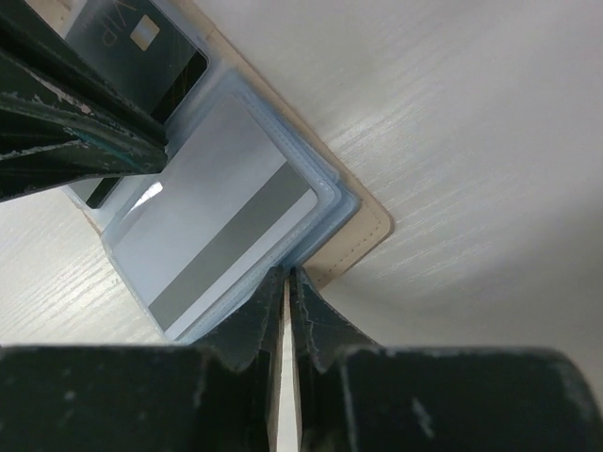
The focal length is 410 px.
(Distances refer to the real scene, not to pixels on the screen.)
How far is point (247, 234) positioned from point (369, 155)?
53 mm

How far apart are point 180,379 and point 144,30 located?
162mm

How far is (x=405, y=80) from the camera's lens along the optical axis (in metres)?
0.14

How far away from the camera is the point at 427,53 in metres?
0.13

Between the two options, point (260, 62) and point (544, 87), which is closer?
point (544, 87)

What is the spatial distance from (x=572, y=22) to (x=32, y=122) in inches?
6.21

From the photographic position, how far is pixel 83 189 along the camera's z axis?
0.18 meters

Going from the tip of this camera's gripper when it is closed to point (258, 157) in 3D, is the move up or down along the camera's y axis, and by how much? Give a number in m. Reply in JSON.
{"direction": "up", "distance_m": 0.042}

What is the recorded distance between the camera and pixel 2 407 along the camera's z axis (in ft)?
0.10

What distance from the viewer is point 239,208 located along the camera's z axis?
153mm

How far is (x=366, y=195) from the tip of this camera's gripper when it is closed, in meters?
0.04

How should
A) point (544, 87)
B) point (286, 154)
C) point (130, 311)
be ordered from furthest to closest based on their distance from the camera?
1. point (130, 311)
2. point (286, 154)
3. point (544, 87)

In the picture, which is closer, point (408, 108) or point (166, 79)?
point (408, 108)

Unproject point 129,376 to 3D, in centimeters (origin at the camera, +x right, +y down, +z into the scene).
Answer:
(-1.4, 1.2, 3.2)

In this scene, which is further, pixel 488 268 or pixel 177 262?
pixel 177 262

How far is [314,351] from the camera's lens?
0.240ft

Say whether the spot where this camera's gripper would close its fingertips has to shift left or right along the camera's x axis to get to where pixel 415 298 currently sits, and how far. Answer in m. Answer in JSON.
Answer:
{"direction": "right", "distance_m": 0.045}

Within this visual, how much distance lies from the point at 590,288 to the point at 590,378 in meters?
0.03

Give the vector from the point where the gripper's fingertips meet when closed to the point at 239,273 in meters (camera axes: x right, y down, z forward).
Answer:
(-0.018, 0.001, 0.006)

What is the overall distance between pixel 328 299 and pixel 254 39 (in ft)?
0.33

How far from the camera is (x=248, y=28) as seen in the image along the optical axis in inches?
5.95

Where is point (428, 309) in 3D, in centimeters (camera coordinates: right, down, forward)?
(4.4, 2.9, 14.2)

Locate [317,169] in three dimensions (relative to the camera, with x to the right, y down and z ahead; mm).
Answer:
(6, -20, 144)

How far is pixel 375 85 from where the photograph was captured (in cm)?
13.9

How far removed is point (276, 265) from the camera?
0.495 feet

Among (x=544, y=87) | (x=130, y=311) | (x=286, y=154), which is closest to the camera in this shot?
(x=544, y=87)
